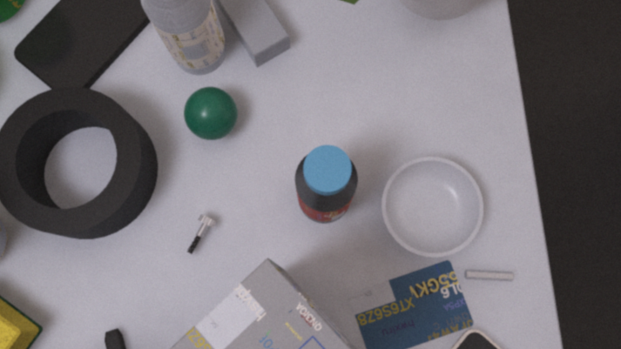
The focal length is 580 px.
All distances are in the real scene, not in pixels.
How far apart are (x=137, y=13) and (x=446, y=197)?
0.30 m

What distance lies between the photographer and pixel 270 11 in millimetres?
480

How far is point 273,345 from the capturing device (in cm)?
29.1

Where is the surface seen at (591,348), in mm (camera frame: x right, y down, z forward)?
(583, 361, 1212)

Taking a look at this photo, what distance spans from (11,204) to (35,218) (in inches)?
0.83

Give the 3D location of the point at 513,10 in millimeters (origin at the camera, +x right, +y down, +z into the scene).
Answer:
(470, -379, 1361)

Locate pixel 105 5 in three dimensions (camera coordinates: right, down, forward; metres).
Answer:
(-0.176, -0.145, 0.502)

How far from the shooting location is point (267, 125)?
0.49m

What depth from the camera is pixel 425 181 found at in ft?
1.55

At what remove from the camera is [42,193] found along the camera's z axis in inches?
18.26

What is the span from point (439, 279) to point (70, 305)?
29.3 cm

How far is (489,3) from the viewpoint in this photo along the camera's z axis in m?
0.51

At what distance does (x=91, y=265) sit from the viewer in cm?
46.7

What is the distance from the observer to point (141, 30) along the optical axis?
503mm

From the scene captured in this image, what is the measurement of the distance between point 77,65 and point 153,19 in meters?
0.12

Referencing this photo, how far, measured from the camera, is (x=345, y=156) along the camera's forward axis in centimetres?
36.4
